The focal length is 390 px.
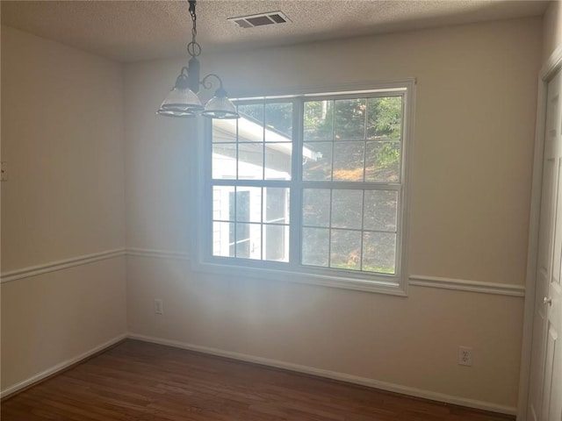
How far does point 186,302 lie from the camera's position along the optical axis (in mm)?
3461

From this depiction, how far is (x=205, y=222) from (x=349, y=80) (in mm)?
1697

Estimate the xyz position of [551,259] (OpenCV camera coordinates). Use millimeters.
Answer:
(1404, 253, 2014)

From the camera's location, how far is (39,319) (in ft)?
9.51

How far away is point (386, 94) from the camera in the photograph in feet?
9.21

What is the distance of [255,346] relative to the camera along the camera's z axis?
3.23 metres

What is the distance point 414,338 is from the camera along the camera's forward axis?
275 centimetres

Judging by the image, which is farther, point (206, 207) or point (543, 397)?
point (206, 207)

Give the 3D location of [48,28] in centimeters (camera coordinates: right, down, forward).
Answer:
(-160, -126, 268)

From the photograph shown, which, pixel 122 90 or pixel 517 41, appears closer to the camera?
pixel 517 41

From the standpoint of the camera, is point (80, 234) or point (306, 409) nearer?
point (306, 409)

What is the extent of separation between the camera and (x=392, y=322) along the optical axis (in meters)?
2.80

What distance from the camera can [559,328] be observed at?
1767mm

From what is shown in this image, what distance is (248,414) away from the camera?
99.7 inches

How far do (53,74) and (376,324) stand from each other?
10.0 feet

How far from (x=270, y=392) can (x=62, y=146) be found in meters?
2.44

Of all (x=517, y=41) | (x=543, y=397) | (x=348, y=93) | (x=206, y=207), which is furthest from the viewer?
(x=206, y=207)

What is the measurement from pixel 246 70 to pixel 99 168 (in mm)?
1517

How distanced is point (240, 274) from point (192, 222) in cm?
62

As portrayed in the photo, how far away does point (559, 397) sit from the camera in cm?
171

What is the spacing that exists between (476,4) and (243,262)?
8.05 feet

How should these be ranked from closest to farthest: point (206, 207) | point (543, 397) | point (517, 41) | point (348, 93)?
point (543, 397) < point (517, 41) < point (348, 93) < point (206, 207)

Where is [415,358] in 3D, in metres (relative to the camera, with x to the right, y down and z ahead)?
(0.96, 1.05, 2.76)
